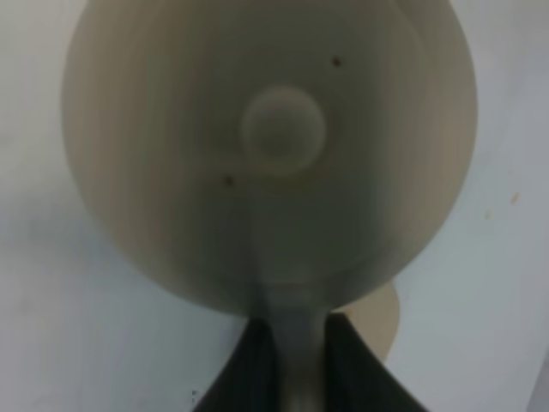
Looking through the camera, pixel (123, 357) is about 23 cm away.
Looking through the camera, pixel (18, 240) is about 19 cm away.
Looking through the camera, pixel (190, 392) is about 25 cm away.
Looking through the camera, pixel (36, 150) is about 18 cm away.
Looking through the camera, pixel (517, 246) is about 37 cm away.
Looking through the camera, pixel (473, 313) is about 38 cm away.
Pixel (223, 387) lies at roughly 9 cm from the camera.
